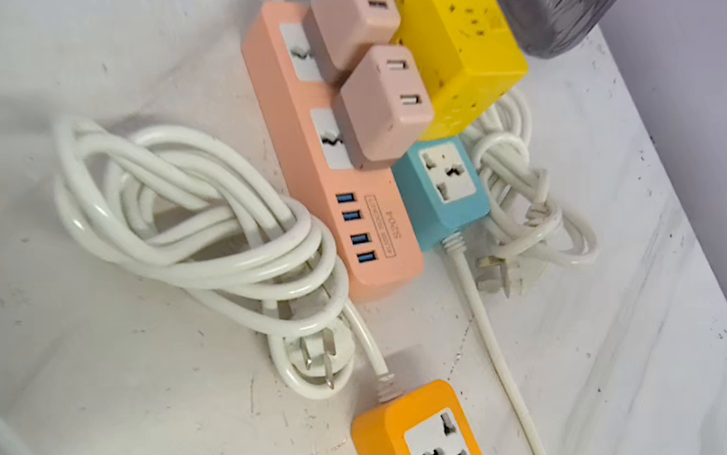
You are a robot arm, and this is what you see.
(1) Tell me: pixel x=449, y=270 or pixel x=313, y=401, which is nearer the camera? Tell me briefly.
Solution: Pixel x=313, y=401, it seems.
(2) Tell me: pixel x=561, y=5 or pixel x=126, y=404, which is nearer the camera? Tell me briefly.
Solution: Pixel x=126, y=404, it seems.
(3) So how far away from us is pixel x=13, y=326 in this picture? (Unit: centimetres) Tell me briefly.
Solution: Its depth is about 21.8 centimetres.
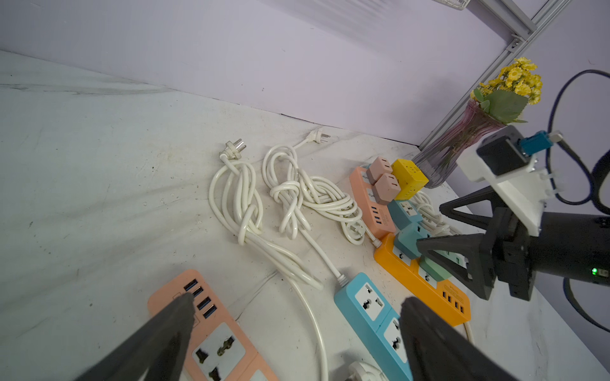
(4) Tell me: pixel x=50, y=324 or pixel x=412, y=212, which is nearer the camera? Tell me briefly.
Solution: Pixel x=50, y=324, it seems.
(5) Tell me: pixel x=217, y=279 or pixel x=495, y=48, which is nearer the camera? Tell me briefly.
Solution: Pixel x=217, y=279, it seems.
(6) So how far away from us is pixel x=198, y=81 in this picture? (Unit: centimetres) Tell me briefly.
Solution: Its depth is about 45.0 centimetres.
